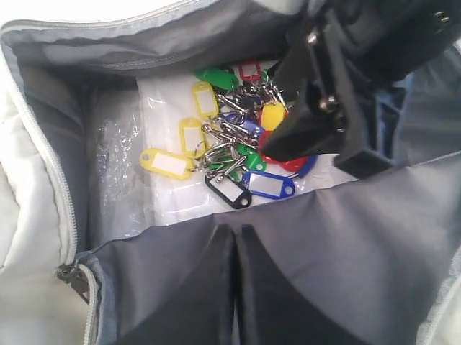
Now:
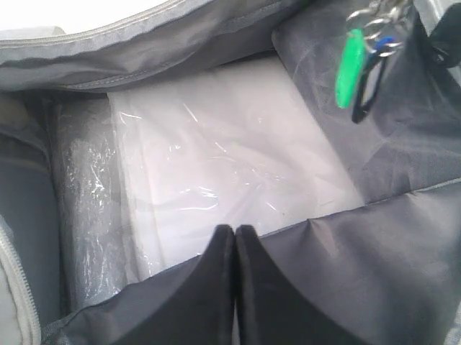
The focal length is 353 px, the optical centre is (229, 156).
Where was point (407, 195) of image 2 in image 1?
[406, 168]
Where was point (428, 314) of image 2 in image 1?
[426, 277]
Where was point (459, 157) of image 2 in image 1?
[454, 133]
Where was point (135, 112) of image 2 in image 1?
[160, 98]
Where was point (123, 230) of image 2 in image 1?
[144, 195]
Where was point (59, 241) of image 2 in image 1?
[87, 203]
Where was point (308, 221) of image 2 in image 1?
[314, 191]
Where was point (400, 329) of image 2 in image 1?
[399, 290]
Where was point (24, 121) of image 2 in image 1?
[65, 97]
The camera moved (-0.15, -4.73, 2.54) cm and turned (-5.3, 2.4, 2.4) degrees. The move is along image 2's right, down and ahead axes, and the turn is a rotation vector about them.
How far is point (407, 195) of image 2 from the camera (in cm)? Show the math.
In image 1: (406, 168)
Lens distortion: small
Corrected for the turn = (406, 168) rotated by (5.3, -2.4, -2.4) degrees = (388, 128)
Disparity in y = 128 - 195 = -67 px
Pixels from centre = 128 - 156 = -28 px
Depth = (focal length * move down - pixels from centre * move ahead) / disparity = (353 * (-4.73) - (-28) * 2.54) / (-67) = (-1669.69 - (-71.12)) / (-67) = -1598.57 / (-67) = 23.9 cm
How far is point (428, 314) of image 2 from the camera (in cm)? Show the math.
In image 1: (426, 277)
Lens distortion: small
Corrected for the turn = (426, 277) rotated by (5.3, -2.4, -2.4) degrees = (406, 232)
Disparity in y = 232 - 314 = -82 px
Pixels from centre = 232 - 156 = 76 px
Depth = (focal length * move down - pixels from centre * move ahead) / disparity = (353 * (-4.73) - 76 * 2.54) / (-82) = (-1669.69 - 193.04) / (-82) = -1862.73 / (-82) = 22.7 cm
